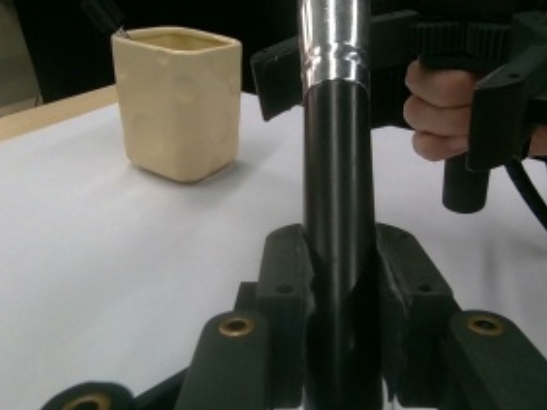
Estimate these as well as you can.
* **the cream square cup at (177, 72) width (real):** 3.8 inches
